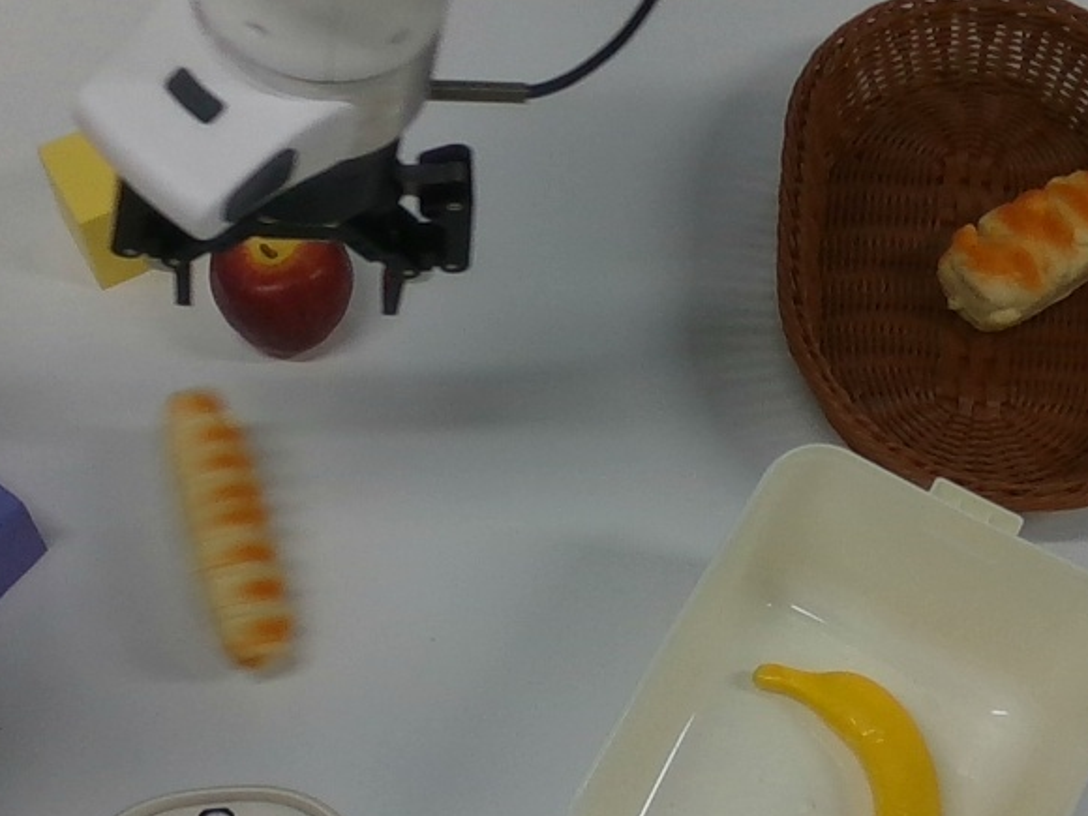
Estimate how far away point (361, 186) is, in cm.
62.8
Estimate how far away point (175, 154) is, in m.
0.550
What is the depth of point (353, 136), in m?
0.576
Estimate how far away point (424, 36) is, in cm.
55.2
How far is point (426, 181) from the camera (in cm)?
67.7
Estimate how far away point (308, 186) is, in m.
0.616
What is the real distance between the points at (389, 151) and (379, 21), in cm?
9.7
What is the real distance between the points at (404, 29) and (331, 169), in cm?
8.0
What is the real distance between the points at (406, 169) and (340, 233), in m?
0.037
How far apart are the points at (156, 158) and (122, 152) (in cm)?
1.2
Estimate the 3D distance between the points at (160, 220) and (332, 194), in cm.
11.4
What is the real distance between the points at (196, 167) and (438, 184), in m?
0.150
